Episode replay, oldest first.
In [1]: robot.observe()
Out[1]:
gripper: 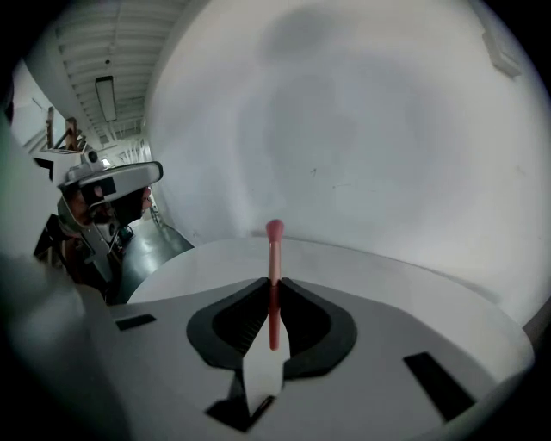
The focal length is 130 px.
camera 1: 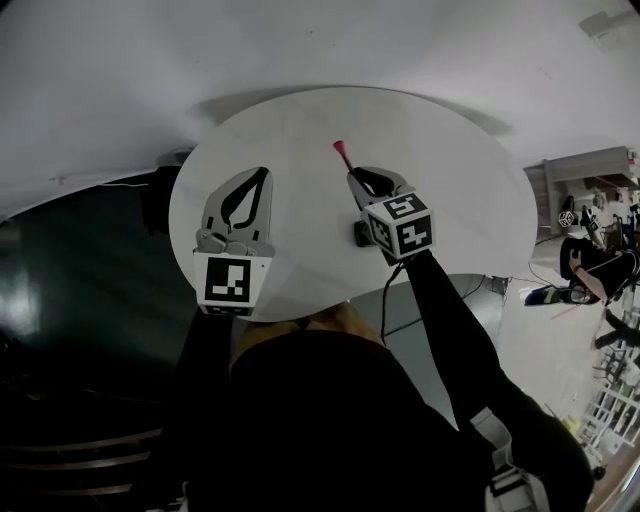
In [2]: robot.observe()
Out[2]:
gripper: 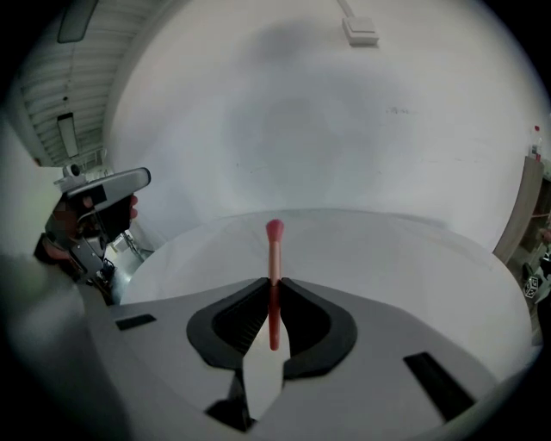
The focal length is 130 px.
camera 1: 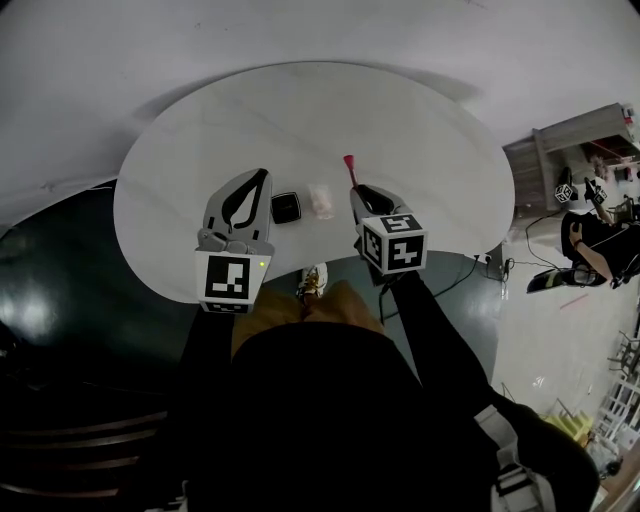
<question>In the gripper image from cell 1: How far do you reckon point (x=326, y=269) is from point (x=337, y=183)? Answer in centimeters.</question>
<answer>21.9</answer>
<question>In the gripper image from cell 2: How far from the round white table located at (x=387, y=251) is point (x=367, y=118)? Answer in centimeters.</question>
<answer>37.2</answer>
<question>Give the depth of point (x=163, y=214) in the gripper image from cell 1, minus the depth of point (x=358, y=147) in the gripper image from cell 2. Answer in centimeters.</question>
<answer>200.3</answer>
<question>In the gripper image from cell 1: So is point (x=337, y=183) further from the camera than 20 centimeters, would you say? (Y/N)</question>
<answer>Y</answer>
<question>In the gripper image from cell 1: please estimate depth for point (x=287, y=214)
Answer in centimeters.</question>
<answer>43.8</answer>
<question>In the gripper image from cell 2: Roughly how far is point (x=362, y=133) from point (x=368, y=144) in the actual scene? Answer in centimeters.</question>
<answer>3.7</answer>
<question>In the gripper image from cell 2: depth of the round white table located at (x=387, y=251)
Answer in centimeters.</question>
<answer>27.9</answer>
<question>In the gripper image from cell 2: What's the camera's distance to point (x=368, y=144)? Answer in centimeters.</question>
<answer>30.6</answer>
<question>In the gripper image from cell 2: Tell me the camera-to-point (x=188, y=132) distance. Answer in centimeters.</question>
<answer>47.3</answer>
